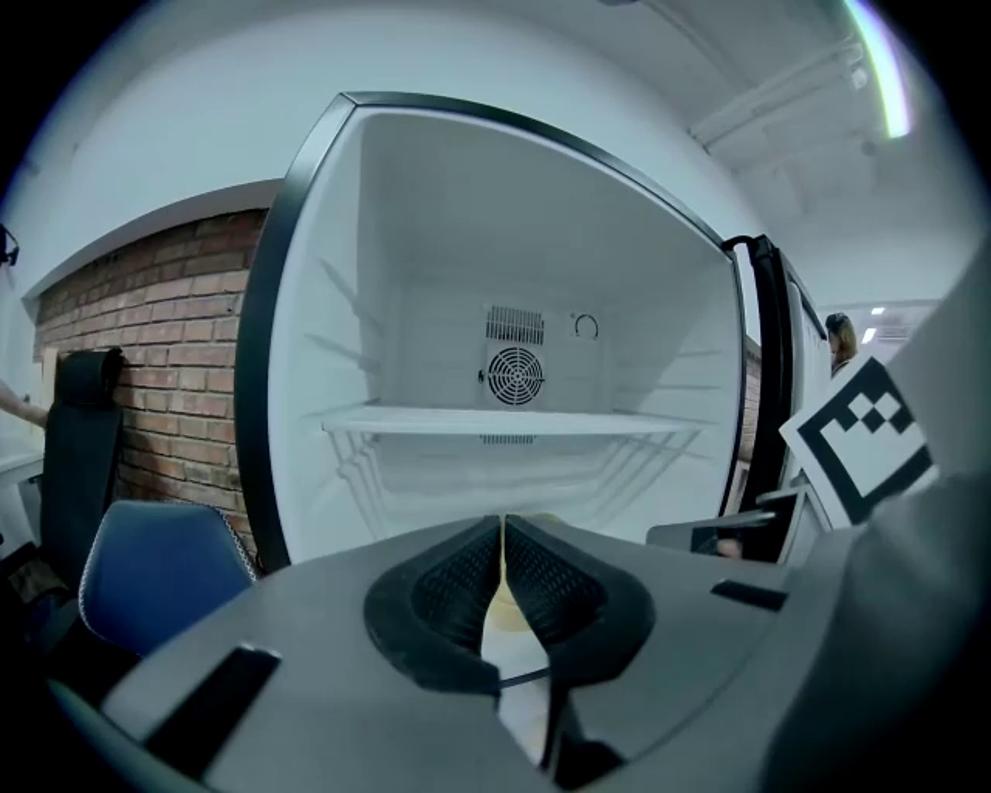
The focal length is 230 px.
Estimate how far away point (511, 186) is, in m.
0.148
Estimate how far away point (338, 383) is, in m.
0.140
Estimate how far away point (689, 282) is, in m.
0.224
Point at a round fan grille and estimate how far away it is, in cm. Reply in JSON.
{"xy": [511, 374], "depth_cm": 32.8}
